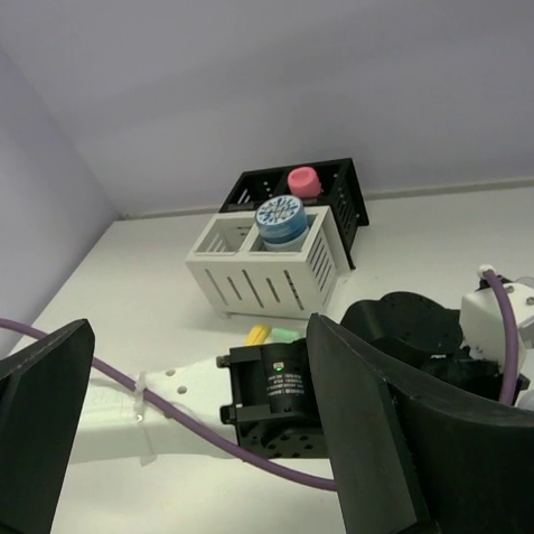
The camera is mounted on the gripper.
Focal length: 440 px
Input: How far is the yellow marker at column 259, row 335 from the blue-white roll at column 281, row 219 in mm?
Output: The distance from the yellow marker at column 259, row 335 to the blue-white roll at column 281, row 219 is 179 millimeters.
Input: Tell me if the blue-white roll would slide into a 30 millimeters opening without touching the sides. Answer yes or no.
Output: No
